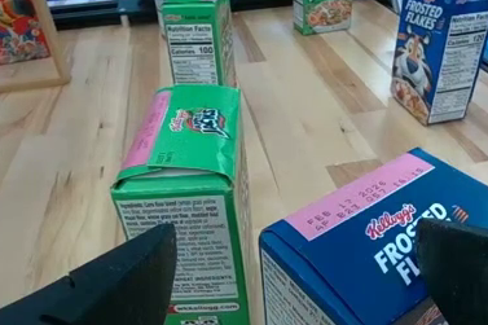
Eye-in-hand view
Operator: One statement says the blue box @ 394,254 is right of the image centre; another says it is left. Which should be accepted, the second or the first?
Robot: the first
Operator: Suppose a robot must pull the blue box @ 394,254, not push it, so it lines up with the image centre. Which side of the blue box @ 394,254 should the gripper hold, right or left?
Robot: left
